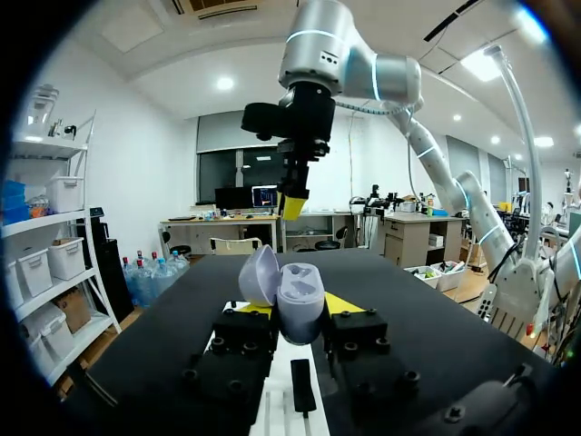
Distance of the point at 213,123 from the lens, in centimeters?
It's roughly 276.6 centimeters from the lens.
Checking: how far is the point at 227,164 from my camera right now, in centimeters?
Roughly 295.2 centimeters from the viewpoint.
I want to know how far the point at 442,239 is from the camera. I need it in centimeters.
Close to 176.1 centimeters.
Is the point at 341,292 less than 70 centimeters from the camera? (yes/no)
yes
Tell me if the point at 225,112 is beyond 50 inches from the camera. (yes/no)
yes
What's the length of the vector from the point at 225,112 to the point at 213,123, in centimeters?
roughly 29.2 centimeters
